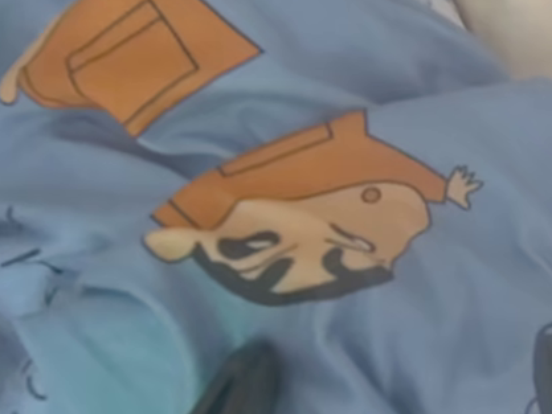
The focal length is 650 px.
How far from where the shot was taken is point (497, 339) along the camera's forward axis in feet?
0.321

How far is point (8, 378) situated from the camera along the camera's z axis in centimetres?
12.5

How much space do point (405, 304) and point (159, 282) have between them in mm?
36

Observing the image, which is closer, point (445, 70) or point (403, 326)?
point (403, 326)

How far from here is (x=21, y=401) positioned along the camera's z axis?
12.0cm

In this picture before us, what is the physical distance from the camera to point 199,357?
9.7 cm

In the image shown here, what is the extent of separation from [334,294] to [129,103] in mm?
46

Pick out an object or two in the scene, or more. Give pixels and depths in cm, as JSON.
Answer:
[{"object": "blue garment", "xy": [506, 214], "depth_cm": 10.3}, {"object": "cream garment", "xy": [506, 4], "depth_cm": 13.6}]

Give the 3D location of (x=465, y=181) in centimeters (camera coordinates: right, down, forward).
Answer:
(3.0, -0.4, 10.3)

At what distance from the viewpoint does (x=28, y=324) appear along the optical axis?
11.0cm

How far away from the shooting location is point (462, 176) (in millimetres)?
103

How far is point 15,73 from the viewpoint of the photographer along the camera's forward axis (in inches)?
5.03

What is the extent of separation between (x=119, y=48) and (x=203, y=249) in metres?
0.037

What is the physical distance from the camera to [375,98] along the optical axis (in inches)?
4.30

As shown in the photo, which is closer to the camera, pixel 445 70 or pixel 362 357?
pixel 362 357

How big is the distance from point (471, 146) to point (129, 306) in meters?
0.058

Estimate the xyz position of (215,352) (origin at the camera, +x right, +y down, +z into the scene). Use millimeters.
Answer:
(-8, 21, 98)
